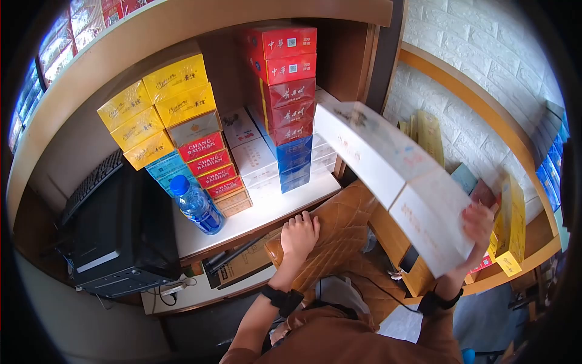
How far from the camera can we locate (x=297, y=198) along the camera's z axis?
0.569 metres

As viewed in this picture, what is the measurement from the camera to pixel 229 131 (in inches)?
19.39

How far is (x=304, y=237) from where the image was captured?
390 mm

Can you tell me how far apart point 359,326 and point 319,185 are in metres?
0.417

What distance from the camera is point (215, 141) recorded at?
31.0 centimetres

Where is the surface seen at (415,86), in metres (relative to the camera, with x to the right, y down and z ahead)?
(0.489, -0.384, 0.530)

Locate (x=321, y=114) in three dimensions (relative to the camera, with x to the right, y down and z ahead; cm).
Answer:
(4.7, -10.6, 26.4)

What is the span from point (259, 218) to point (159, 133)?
0.353 m

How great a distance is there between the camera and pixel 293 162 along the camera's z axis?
0.451 metres

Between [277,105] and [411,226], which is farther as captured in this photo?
[277,105]

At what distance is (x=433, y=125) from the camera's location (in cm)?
45.4

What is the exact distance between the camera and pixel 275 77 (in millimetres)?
262

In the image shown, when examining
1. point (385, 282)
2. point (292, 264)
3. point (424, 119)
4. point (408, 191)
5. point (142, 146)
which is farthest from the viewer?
point (385, 282)

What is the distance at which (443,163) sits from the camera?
0.367m

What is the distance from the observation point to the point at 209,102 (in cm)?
24.2

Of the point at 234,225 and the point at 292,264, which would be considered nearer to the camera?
the point at 292,264

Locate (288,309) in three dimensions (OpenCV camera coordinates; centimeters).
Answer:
(-0.4, 27.0, 34.0)

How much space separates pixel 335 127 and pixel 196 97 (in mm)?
206

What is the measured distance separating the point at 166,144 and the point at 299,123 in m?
0.255

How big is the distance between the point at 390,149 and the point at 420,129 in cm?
40.3

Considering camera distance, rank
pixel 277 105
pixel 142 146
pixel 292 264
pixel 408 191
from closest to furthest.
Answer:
1. pixel 408 191
2. pixel 142 146
3. pixel 277 105
4. pixel 292 264

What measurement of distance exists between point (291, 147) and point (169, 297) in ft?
3.483
